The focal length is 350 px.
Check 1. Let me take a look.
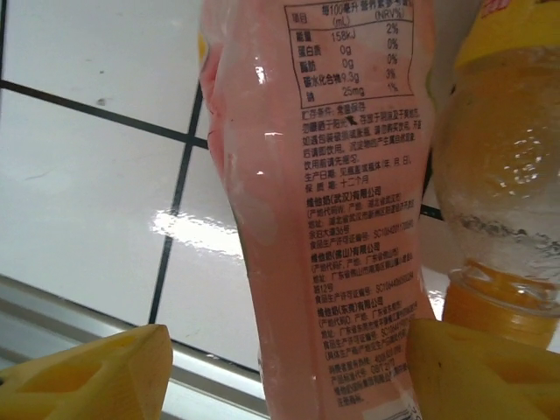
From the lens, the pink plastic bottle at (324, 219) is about 3.2 inches away.
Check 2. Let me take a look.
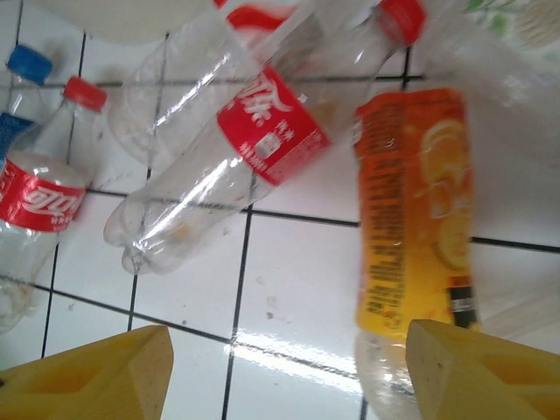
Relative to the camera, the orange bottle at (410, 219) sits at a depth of 6.5 inches.
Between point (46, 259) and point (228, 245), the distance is 7.8 inches.
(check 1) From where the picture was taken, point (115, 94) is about 6.0 inches away.
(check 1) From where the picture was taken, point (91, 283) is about 6.9 inches away.
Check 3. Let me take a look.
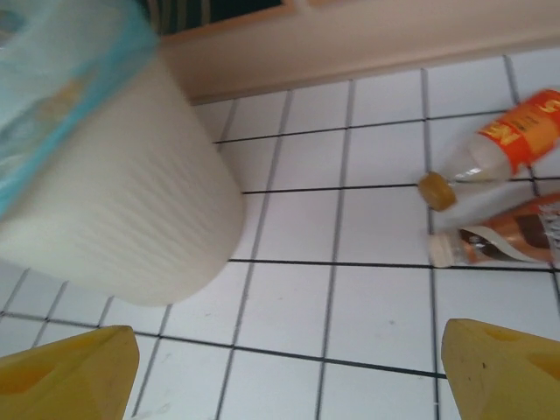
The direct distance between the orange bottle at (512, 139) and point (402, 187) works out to 4.6 inches.
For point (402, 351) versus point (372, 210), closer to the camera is point (402, 351).
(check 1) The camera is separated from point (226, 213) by 6.1 inches.
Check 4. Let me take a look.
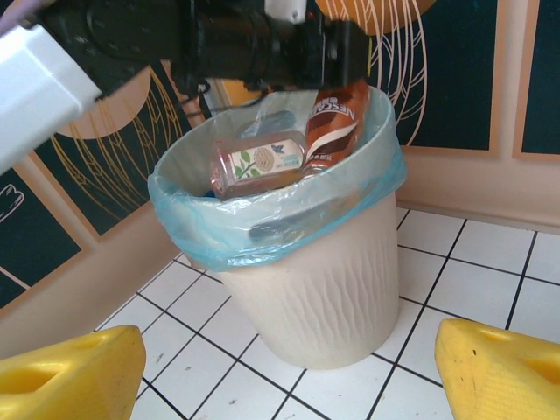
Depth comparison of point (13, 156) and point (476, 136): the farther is point (476, 136).
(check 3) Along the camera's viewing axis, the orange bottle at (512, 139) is 12.6 inches out.
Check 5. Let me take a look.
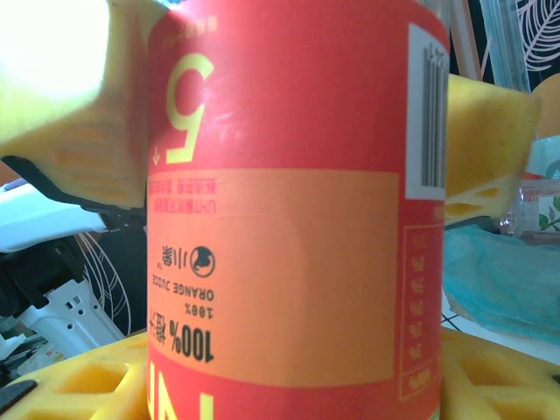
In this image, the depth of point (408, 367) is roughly 2.2 inches.
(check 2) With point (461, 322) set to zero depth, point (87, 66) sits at 6.6 inches.
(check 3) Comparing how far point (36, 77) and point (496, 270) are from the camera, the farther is point (496, 270).
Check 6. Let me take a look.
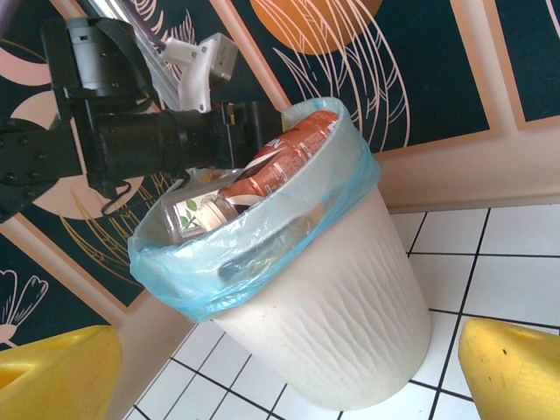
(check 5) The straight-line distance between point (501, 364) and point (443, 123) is 1.9 inches.
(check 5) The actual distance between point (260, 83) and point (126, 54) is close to 0.7 inches.
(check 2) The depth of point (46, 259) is 13.0 inches.
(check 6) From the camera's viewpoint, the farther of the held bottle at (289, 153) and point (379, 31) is point (379, 31).
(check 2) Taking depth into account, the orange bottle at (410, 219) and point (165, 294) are 8.1 inches apart.
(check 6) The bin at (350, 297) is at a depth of 12.5 inches.
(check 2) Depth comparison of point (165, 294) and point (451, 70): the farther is point (165, 294).
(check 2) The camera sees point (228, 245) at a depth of 10.4 inches.
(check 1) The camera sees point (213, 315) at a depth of 6.5 inches.
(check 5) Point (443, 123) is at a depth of 2.4 inches.
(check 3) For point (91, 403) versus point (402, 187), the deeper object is point (402, 187).
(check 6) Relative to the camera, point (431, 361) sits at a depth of 15.8 inches.
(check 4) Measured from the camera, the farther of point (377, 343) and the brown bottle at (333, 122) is point (377, 343).
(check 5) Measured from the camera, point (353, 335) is 2.0 inches away.
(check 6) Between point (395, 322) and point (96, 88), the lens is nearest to point (96, 88).
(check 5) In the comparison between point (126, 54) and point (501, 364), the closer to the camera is point (126, 54).
